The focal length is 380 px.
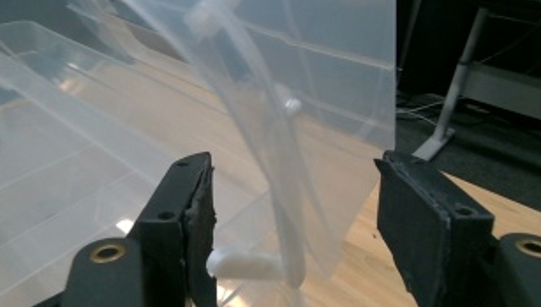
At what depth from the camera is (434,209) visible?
0.250 feet

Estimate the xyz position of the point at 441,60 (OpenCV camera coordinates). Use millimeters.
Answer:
(874, -473, 1964)

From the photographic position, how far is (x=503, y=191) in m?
1.496

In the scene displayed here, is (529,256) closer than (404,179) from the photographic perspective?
Yes

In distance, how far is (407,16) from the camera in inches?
77.22

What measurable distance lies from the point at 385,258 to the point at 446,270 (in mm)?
303

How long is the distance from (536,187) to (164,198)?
5.926 feet

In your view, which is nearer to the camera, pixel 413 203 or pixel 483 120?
pixel 413 203

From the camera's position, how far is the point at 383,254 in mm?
362

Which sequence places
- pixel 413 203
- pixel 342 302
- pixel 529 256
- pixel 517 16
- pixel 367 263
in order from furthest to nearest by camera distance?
pixel 517 16
pixel 367 263
pixel 342 302
pixel 413 203
pixel 529 256

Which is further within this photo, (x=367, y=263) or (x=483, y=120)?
(x=483, y=120)

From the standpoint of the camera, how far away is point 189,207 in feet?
0.253

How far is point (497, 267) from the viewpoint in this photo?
6.7 centimetres

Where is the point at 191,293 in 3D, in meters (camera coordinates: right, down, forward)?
(-0.016, 0.027, 0.075)

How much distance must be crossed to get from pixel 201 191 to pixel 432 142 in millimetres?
1764

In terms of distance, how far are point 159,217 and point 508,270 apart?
0.200ft

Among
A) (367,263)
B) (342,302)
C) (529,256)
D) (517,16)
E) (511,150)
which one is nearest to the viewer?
(529,256)

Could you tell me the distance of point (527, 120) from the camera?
1.848 metres

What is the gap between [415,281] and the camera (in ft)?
0.279

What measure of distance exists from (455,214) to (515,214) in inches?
16.51

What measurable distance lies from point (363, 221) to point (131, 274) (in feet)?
1.183

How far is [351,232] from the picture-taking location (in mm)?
385

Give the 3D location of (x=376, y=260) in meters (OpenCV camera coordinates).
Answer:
(0.098, 0.099, 0.356)
